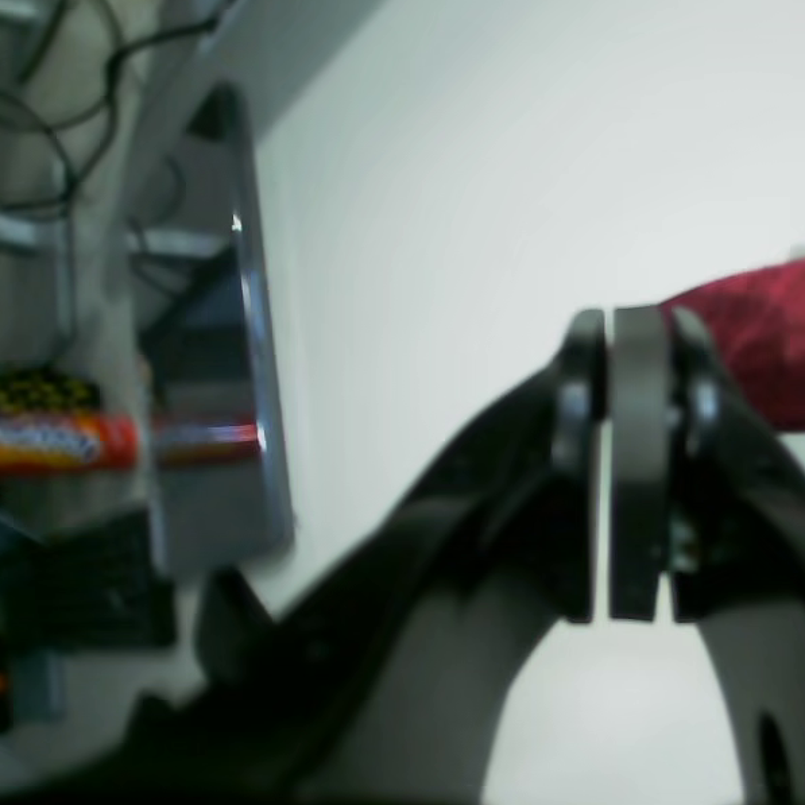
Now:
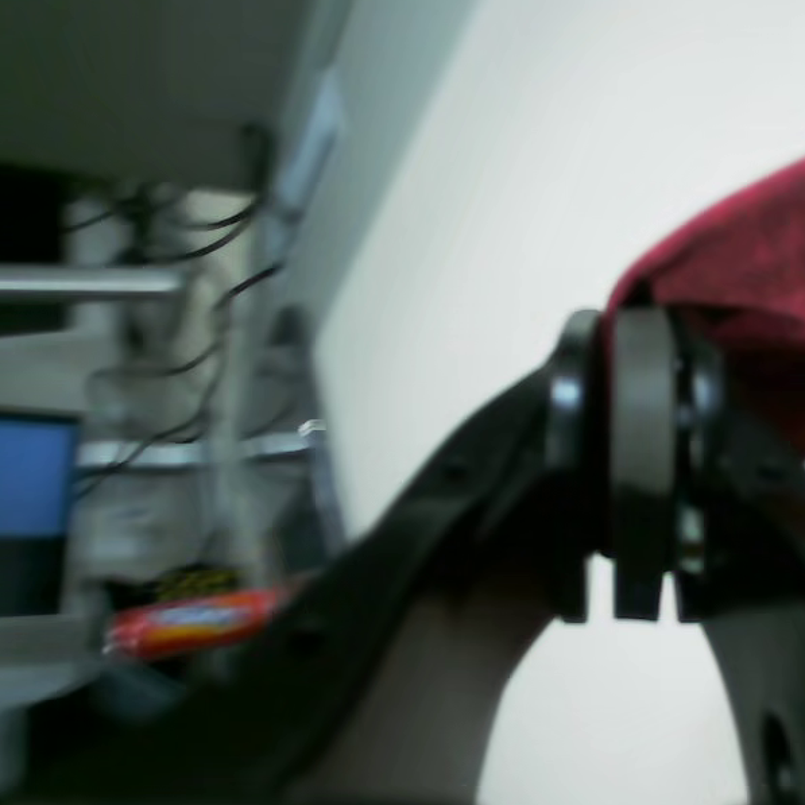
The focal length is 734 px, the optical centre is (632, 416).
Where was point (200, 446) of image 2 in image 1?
[63, 229]
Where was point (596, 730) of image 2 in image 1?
[623, 716]
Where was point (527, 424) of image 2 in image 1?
on the gripper
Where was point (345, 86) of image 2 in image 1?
out of view
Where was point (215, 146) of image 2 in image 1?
out of view
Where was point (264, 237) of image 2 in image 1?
out of view
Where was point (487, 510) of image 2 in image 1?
on the gripper
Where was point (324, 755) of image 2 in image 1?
on the gripper
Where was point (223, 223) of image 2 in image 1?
out of view
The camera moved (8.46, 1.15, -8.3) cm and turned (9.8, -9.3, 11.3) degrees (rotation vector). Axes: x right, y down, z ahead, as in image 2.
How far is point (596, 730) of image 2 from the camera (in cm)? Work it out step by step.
Same point in image 1: (623, 716)
Lens distortion: small
Corrected for the turn = (623, 716) rotated by (-9.8, 9.3, -11.3) degrees = (827, 865)
Parallax in x = 827 − 596 = 231 px
Pixels from centre = 827 − 632 = 195 px
Depth = (focal length × move right − pixels from centre × move ahead) ÷ parallax = (734 × 8.46 − 195 × (-8.3)) ÷ 231 = (6209.64 − (-1618.5)) ÷ 231 = 7828.14 ÷ 231 = 33.9 cm
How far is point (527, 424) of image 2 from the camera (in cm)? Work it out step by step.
Same point in image 1: it moves with the camera, so can't triangulate
Estimated depth ≈ 9.6 cm
